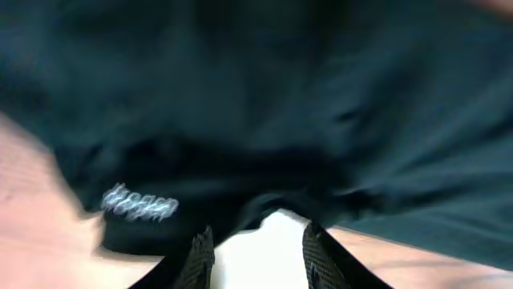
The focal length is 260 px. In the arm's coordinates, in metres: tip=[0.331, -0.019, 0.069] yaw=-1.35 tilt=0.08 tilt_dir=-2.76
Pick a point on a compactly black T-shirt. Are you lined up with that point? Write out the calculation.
Compactly black T-shirt: at (220, 111)
Where the gripper would land: (255, 135)
Gap right in the image ≈ -0.021 m
Gap up in the image ≈ 0.017 m
Image right, in the arm's axes = (cos(yaw), sin(yaw)) = (cos(-1.35), sin(-1.35)) = (0.219, -0.976)
Image up, in the arm's axes = (-sin(yaw), cos(yaw)) = (0.976, 0.219)
Move = gap right · image right + gap up · image up = -0.021 · (0.219, -0.976) + 0.017 · (0.976, 0.219) = (0.012, 0.024) m
Goal = tip + move = (0.331, -0.019) + (0.012, 0.024) = (0.343, 0.005) m
Length of the move = √(0.012² + 0.024²) = 0.027 m
Lined up (within 0.02 m)? 0.027 ≥ 0.02, so no
